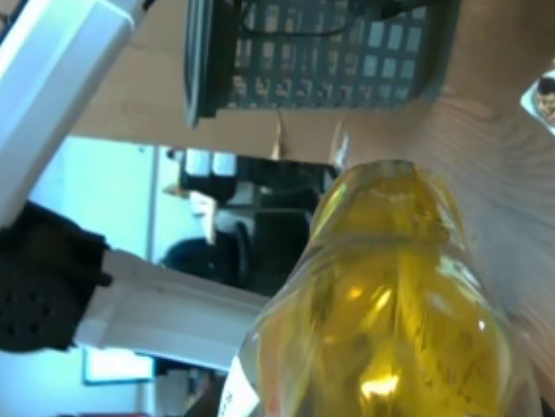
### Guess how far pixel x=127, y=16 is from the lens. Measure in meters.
0.394 m

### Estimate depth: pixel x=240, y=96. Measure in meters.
0.720 m

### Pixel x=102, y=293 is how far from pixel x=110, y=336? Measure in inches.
1.3 in

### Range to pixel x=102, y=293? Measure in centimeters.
46.2 cm

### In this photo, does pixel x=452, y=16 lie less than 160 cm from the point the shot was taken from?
Yes

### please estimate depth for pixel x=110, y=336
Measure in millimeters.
470 mm

